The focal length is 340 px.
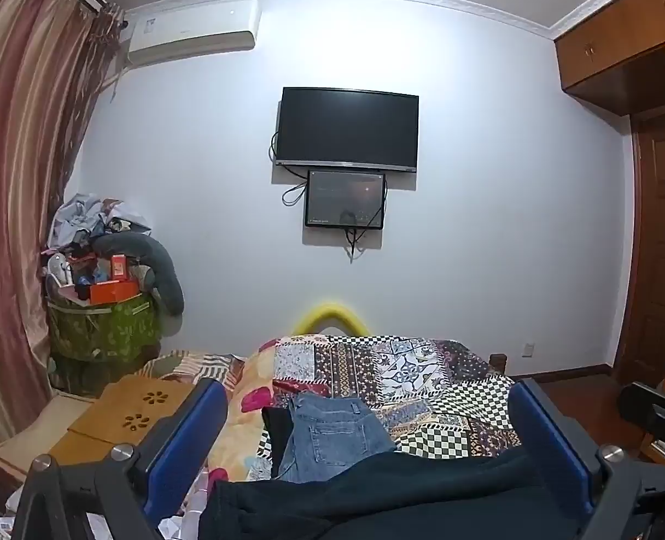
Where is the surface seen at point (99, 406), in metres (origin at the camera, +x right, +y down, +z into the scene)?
(-0.647, 0.355, 0.698)

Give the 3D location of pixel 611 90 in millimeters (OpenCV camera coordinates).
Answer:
(1730, -1203, 1356)

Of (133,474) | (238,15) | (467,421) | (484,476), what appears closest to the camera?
(133,474)

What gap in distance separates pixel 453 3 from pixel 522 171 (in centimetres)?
121.4

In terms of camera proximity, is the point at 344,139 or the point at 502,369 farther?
the point at 344,139

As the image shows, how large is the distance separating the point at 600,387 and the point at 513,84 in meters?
2.118

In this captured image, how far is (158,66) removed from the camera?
5.319 ft

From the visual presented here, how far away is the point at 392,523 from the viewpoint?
337 mm

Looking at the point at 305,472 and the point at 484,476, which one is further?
the point at 305,472

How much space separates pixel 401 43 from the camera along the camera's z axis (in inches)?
63.61

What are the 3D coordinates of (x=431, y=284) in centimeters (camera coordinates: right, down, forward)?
(54.5, 7.8, 179.6)

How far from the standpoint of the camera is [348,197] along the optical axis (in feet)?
5.437

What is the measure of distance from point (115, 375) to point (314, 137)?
5.177ft

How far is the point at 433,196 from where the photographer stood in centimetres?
173.4

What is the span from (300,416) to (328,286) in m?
1.117

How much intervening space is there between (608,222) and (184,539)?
269.8 centimetres

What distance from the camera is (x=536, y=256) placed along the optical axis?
1783 millimetres

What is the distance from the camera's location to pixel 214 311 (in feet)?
5.882

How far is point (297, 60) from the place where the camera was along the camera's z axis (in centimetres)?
162.8

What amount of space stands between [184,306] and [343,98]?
142.8 cm

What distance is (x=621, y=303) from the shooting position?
1786 millimetres

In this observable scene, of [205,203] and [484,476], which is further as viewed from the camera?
[205,203]

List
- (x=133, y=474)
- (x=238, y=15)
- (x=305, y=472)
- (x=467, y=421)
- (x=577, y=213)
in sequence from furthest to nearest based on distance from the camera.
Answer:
(x=577, y=213) → (x=238, y=15) → (x=467, y=421) → (x=305, y=472) → (x=133, y=474)
